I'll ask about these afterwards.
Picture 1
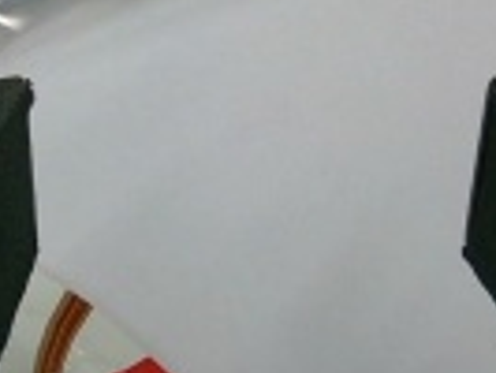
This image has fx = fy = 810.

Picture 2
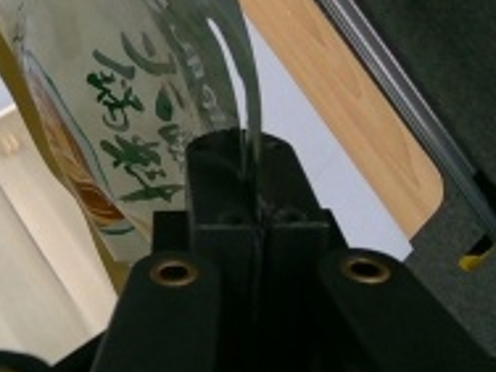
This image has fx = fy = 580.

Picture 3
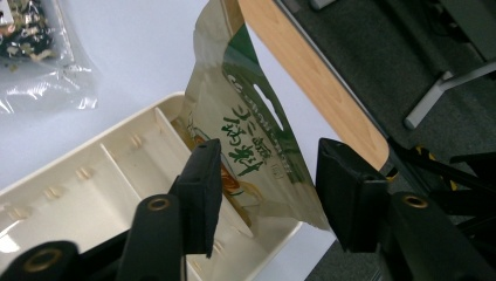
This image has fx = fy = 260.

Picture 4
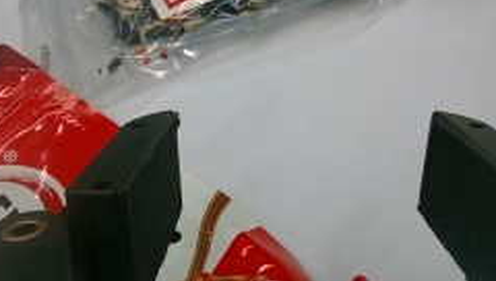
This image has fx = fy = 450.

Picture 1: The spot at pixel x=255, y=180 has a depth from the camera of 20.0 cm.
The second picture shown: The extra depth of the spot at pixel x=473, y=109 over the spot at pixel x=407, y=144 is 95.3 cm.
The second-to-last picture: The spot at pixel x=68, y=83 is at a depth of 23.7 cm.
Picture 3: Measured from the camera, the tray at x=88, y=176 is 21.7 cm away.
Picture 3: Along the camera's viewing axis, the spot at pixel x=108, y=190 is 22.6 cm out.
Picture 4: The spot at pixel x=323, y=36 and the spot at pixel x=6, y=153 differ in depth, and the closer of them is the spot at pixel x=6, y=153.
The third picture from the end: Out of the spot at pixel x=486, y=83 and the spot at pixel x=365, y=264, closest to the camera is the spot at pixel x=365, y=264.
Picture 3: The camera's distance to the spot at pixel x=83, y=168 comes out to 20.9 cm.
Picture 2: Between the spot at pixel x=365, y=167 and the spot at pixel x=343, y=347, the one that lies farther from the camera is the spot at pixel x=365, y=167.
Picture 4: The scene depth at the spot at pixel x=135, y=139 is 9.7 cm.
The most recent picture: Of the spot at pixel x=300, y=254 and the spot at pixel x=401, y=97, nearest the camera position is the spot at pixel x=300, y=254.
